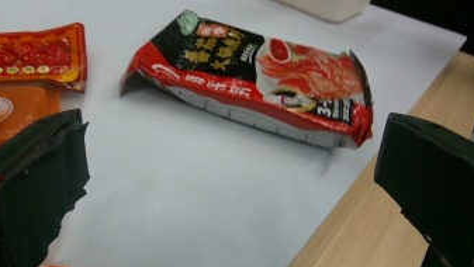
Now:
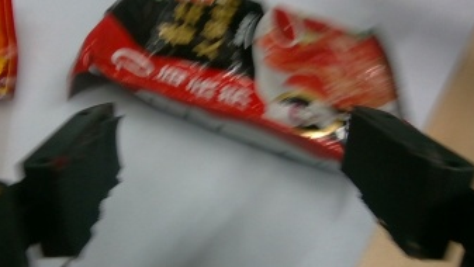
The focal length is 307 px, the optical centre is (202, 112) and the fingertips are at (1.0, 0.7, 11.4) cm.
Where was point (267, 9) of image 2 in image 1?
[267, 39]
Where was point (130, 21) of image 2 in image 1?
[164, 47]
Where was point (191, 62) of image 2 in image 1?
[209, 72]
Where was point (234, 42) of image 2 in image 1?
[241, 59]
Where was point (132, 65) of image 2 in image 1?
[166, 72]
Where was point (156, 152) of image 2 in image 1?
[183, 129]
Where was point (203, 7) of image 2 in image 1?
[217, 38]
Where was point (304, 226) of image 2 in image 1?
[295, 179]
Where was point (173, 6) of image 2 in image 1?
[195, 38]
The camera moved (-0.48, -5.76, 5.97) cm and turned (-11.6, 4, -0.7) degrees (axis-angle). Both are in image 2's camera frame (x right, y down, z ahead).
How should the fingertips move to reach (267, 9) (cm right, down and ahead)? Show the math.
In image 1: (267, 39)
Lens distortion: small
With the camera's turn undone = (267, 39) rotated by (11.6, -4, 0.7) degrees = (250, -29)
Disparity in y = -29 - 9 = -38 px
Pixels from centre = -29 - 112 = -141 px
Depth = (focal length * move down - pixels from centre * move ahead) / disparity = (307 * (-5.76) - (-141) * 5.97) / (-38) = (-1768.32 - (-841.77)) / (-38) = -926.55 / (-38) = 24.4 cm
Right of the camera = (x - centre x) * depth / focal length = (267 - 202) * 24.4 / 307 = 5.2 cm
Down from the camera = (y - centre y) * depth / focal length = (9 - 112) * 24.4 / 307 = -8.2 cm
From the fingertips = (right, down, depth) - fingertips = (5.2, -8.2, 24.4) - (1.0, 0.7, 11.4) = (4.2, -8.9, 13.0) cm
Would closing now pinch that exact spot? no
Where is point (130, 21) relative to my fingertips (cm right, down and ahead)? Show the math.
In image 1: (164, 47)
Lens distortion: small
With the camera's turn undone = (164, 47) rotated by (11.6, -4, 0.7) degrees = (140, -24)
Disparity in y = -24 - 21 = -45 px
Pixels from centre = -24 - 112 = -136 px
Depth = (focal length * move down - pixels from centre * move ahead) / disparity = (307 * (-5.76) - (-136) * 5.97) / (-45) = (-1768.32 - (-811.92)) / (-45) = -956.4 / (-45) = 21.3 cm
Right of the camera = (x - centre x) * depth / focal length = (130 - 202) * 21.3 / 307 = -5.0 cm
Down from the camera = (y - centre y) * depth / focal length = (21 - 112) * 21.3 / 307 = -6.3 cm
From the fingertips = (right, down, depth) - fingertips = (-5.0, -6.3, 21.3) - (1.0, 0.7, 11.4) = (-6.0, -7.0, 9.9) cm
Would closing now pinch that exact spot? no
